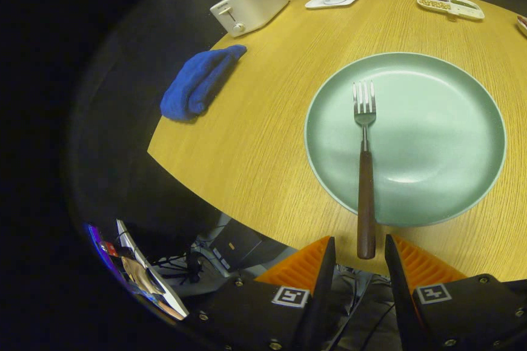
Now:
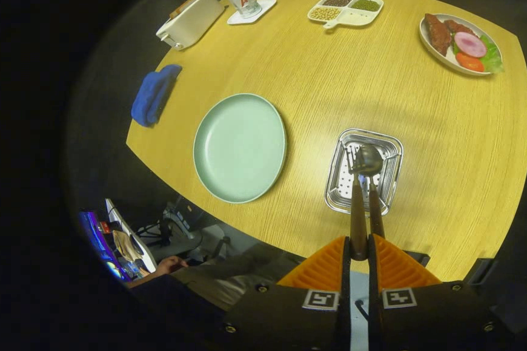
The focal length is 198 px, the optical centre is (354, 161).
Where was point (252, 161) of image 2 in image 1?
[438, 150]
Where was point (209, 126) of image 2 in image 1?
[333, 96]
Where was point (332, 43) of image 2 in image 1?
[463, 28]
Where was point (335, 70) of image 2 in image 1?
[487, 51]
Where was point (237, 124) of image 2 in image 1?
[390, 95]
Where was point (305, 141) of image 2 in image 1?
hidden
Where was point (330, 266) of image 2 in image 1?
on the gripper
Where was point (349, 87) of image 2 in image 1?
[509, 68]
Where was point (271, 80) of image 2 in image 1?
[419, 50]
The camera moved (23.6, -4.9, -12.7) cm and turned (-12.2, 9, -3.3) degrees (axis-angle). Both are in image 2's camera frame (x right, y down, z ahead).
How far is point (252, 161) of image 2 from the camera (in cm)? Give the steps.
Same point in image 1: (438, 150)
Lens distortion: too large to triangulate
Depth ≈ 31.8 cm
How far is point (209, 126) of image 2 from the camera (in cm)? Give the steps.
Same point in image 1: (333, 96)
Lens distortion: too large to triangulate
Depth ≈ 31.1 cm
